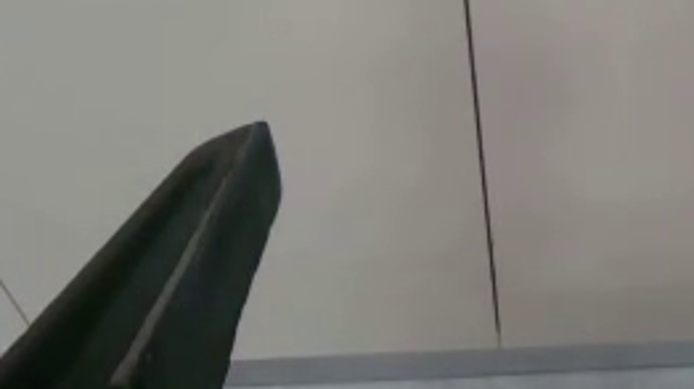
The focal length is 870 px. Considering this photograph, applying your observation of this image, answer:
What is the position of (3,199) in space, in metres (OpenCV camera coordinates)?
(-0.260, 0.004, 0.752)

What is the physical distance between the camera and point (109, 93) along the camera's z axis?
2.190ft

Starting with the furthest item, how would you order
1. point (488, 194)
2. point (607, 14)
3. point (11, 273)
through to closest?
1. point (11, 273)
2. point (488, 194)
3. point (607, 14)

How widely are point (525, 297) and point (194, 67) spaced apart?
13.19 inches

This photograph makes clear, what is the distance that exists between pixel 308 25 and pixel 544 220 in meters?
0.243

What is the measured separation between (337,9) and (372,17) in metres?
0.023

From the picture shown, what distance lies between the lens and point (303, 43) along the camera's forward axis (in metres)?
0.607

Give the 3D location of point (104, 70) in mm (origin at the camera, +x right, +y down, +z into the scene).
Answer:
(-162, -87, 653)

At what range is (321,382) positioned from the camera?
3.074 ft

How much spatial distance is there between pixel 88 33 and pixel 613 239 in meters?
0.417

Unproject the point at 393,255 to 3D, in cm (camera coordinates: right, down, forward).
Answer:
(4.1, 5.1, 73.7)

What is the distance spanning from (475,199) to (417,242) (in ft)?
0.228

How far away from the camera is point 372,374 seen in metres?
0.917

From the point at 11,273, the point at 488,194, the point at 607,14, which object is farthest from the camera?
the point at 11,273

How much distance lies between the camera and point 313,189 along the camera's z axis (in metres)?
0.699

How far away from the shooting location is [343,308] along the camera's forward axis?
0.797 m

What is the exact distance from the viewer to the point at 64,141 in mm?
706

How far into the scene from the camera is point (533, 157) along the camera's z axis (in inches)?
25.26

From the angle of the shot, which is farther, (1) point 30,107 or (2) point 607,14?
(1) point 30,107

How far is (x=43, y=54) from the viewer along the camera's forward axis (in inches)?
25.64

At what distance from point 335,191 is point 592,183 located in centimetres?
20.1

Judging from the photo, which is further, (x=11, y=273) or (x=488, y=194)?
(x=11, y=273)

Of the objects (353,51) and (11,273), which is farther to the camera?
(11,273)
